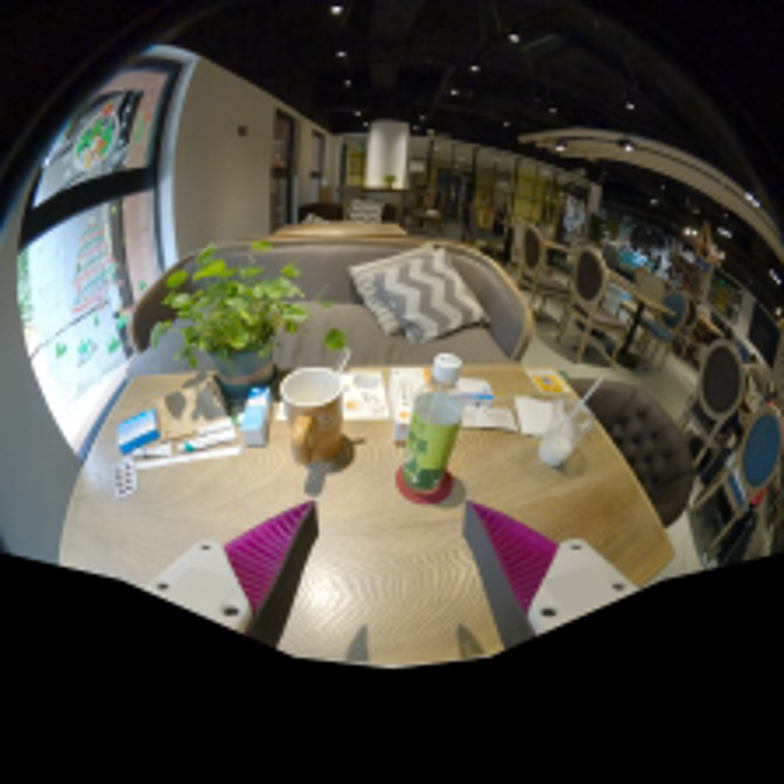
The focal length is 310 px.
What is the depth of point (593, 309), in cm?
201.2
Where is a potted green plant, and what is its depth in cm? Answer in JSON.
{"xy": [239, 316], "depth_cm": 45.2}
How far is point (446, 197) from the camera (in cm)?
523.3
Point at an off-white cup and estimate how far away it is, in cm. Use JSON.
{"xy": [313, 435], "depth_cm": 41.6}
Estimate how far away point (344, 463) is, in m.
0.477
